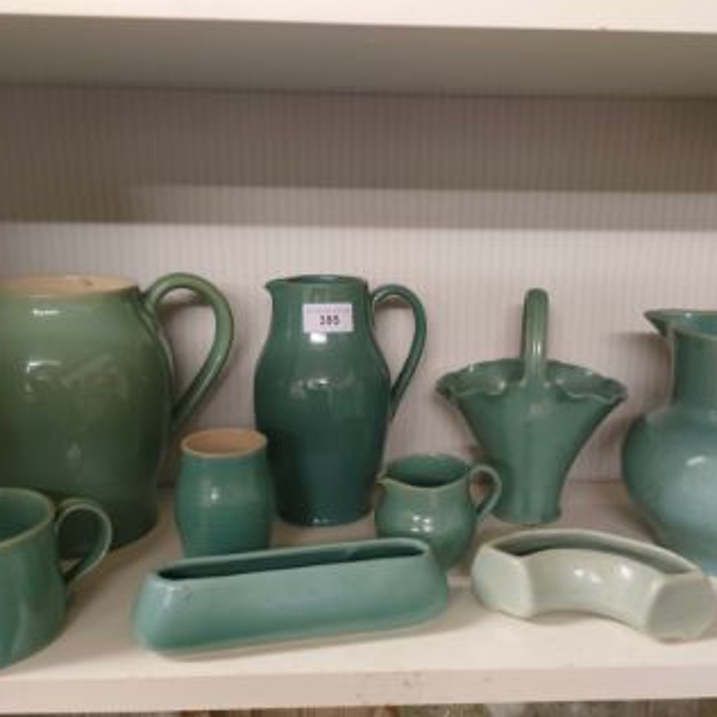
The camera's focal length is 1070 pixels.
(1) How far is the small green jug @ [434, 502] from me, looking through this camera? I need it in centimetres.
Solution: Roughly 79.6 centimetres
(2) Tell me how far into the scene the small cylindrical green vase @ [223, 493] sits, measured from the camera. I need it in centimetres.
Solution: Roughly 77.8 centimetres
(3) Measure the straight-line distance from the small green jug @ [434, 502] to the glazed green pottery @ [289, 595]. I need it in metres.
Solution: Roughly 0.134 metres
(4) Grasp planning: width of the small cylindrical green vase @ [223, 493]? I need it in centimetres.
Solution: Roughly 7.1 centimetres
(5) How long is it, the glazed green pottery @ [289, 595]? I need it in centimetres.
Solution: Roughly 21.4 centimetres
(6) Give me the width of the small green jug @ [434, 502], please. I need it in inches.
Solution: Roughly 3.4 inches
